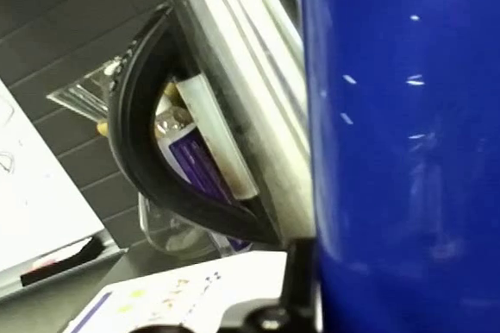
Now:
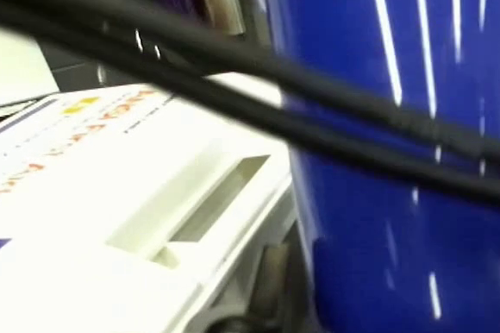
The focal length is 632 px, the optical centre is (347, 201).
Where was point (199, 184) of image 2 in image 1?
out of view
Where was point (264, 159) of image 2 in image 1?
out of view
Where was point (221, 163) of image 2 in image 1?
out of view
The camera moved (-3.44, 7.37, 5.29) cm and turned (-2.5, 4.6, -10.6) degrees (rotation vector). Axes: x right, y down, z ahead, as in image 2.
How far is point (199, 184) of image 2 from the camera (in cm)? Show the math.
Same point in image 1: out of view, so can't triangulate
Estimated depth: about 27.7 cm
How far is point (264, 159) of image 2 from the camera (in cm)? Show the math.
Same point in image 1: out of view, so can't triangulate
Estimated depth: about 30.9 cm
